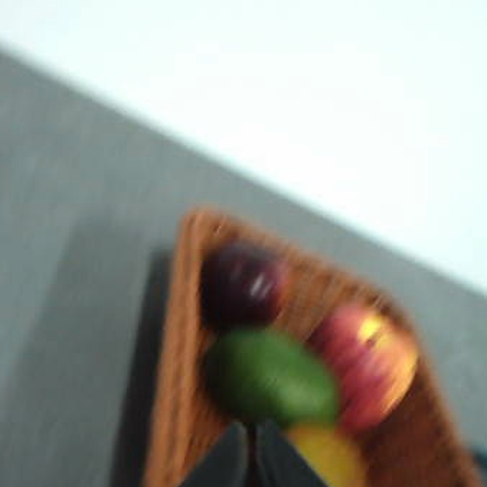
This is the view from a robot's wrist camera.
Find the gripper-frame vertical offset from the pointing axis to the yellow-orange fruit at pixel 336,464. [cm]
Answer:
12.4 cm down
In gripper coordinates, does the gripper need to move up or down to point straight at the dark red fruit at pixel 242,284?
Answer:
down
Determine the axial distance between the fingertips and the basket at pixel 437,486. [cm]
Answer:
20.7 cm
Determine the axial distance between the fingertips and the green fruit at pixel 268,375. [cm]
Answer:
21.1 cm
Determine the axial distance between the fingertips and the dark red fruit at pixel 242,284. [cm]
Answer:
29.0 cm
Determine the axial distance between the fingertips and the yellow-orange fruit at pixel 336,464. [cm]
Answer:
16.4 cm
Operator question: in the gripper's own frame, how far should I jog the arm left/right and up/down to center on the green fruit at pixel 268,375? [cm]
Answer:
0.8 cm right; 10.0 cm down
